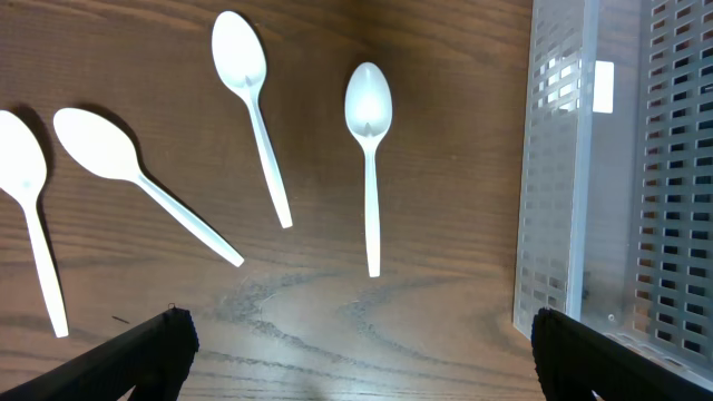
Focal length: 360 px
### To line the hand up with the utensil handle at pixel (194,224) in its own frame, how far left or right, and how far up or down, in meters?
0.128 m left / 0.068 m down

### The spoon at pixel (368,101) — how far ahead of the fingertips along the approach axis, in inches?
8.6 in

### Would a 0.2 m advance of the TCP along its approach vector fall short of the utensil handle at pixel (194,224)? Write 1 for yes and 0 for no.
0

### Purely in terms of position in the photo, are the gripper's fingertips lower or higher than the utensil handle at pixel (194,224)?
lower

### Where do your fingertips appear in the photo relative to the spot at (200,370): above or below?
above

